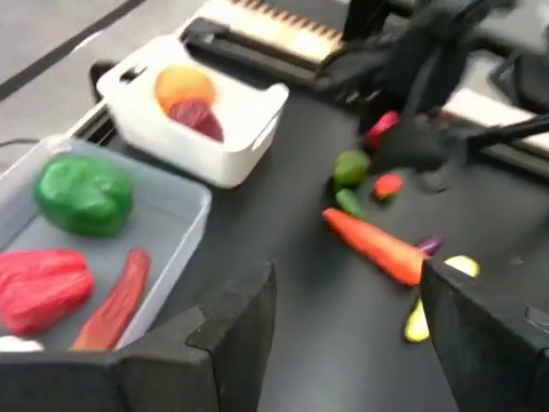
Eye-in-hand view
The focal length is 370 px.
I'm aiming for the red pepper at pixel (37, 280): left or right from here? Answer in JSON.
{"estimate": "left"}
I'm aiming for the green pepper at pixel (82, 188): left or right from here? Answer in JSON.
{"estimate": "left"}
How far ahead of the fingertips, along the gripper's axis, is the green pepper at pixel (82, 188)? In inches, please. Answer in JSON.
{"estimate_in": 10}
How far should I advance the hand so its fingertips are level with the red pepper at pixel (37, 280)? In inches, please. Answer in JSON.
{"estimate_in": 7}
